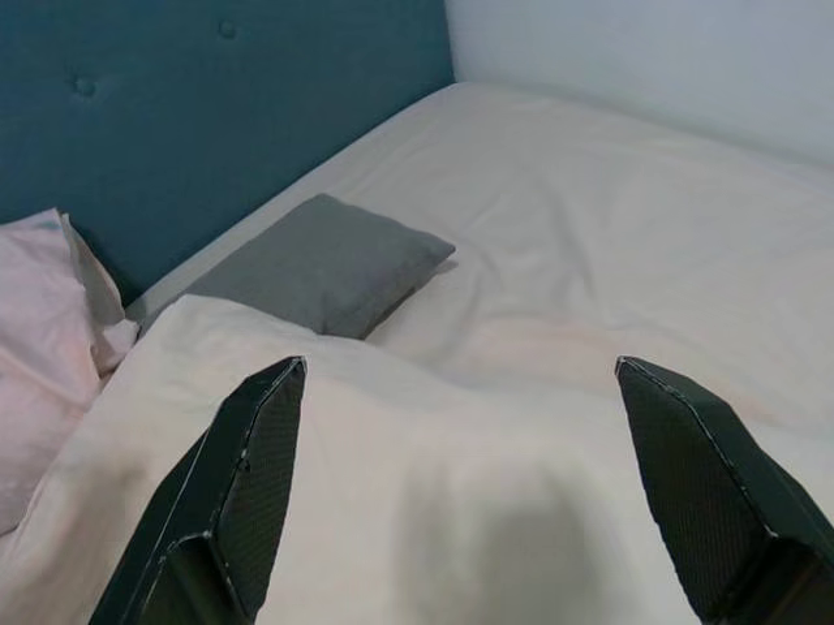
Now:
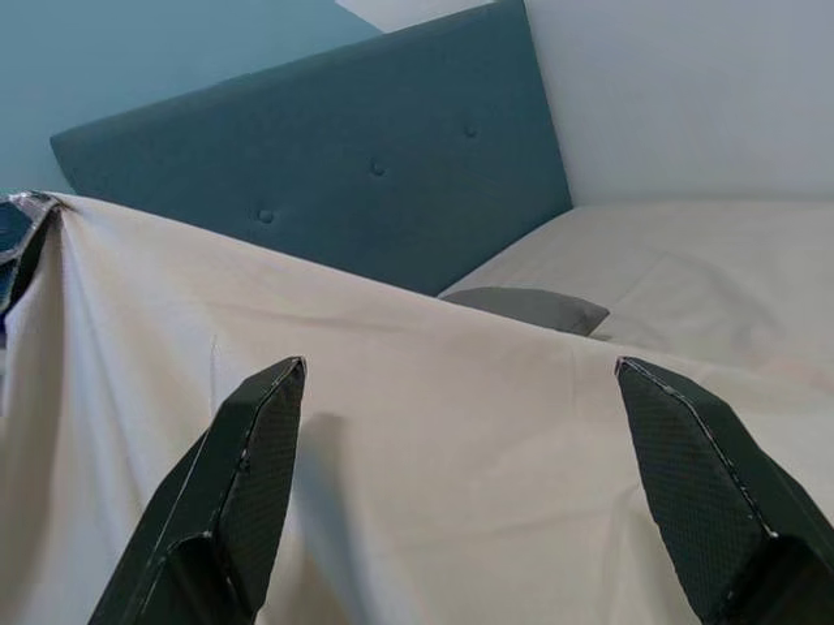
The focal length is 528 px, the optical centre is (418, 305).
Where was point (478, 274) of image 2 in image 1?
[344, 159]
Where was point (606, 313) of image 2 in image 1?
[452, 249]
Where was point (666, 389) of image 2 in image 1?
on the gripper
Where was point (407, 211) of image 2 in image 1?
[264, 86]
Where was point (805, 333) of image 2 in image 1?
[611, 295]
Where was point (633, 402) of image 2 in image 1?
on the gripper
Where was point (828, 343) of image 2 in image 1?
[624, 309]
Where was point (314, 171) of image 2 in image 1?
[143, 30]
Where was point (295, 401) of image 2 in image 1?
on the gripper
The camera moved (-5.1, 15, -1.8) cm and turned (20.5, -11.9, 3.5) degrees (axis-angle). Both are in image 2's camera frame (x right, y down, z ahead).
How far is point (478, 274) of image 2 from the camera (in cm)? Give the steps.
Same point in image 1: (344, 159)
Lens distortion: small
With the camera's turn undone = (344, 159) rotated by (-20.5, 11.9, -3.5) degrees = (453, 354)
Disparity in y = 354 − 274 = 80 px
Pixels from centre = 354 − 305 = 49 px
Depth = (focal length × move down − pixels from centre × move ahead) / disparity = (528 × 15 − 49 × (-1.8)) / 80 = (7920 − (-88.2)) / 80 = 8008.2 / 80 = 100.1 cm
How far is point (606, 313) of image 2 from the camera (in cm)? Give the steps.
Same point in image 1: (452, 249)
Lens distortion: small
With the camera's turn undone = (452, 249) rotated by (-20.5, 11.9, -3.5) degrees = (571, 437)
Disparity in y = 437 − 313 = 124 px
Pixels from centre = 437 − 305 = 132 px
Depth = (focal length × move down − pixels from centre × move ahead) / disparity = (528 × 15 − 132 × (-1.8)) / 124 = (7920 − (-237.6)) / 124 = 8157.6 / 124 = 65.8 cm
